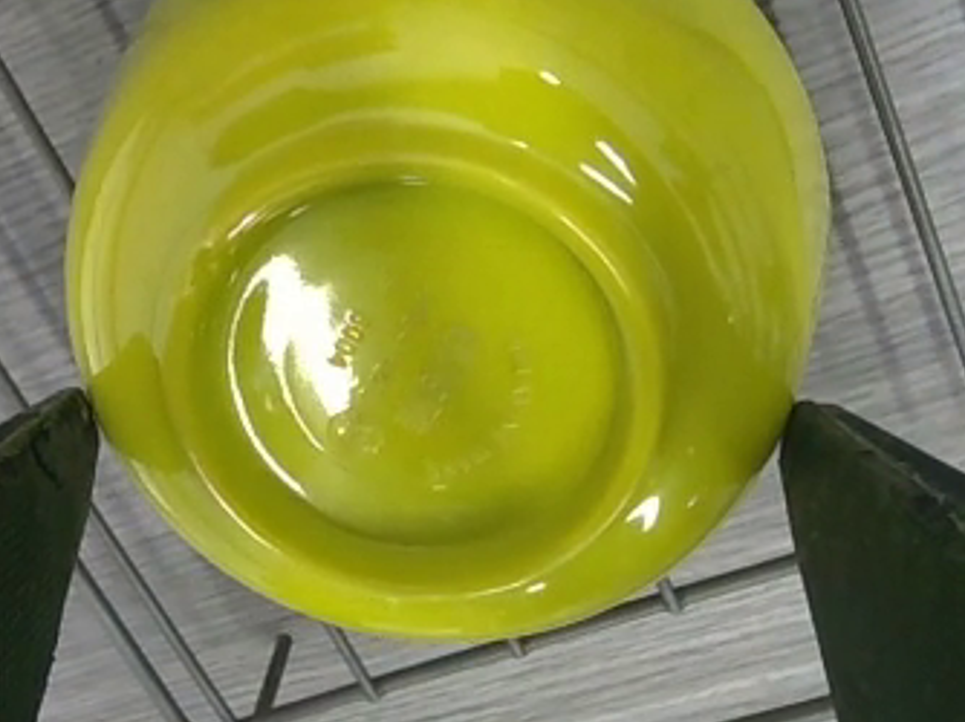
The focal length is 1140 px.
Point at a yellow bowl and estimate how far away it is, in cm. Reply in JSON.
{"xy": [452, 223], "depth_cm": 12.6}
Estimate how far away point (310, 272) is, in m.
0.13
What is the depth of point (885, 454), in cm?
12.0
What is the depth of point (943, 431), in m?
0.21
